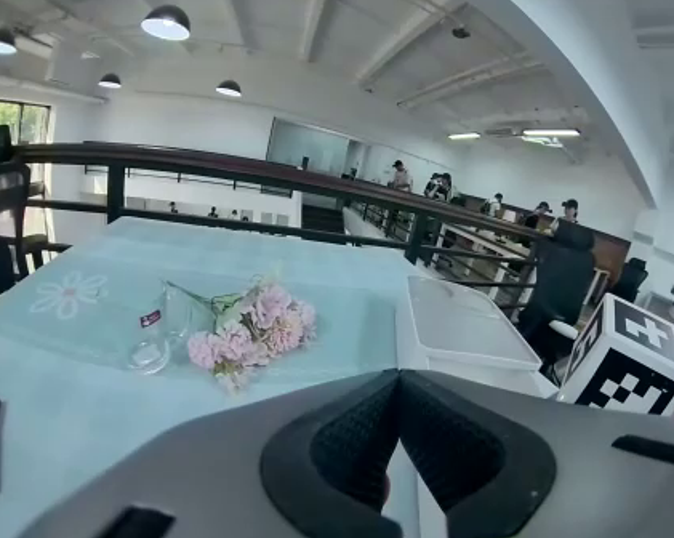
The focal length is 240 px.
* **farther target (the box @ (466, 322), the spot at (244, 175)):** The spot at (244, 175)
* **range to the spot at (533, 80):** 241 cm
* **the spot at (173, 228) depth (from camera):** 72 cm
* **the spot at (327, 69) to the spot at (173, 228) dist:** 595 cm
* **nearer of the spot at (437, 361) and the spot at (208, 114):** The spot at (437, 361)
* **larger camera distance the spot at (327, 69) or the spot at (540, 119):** The spot at (327, 69)
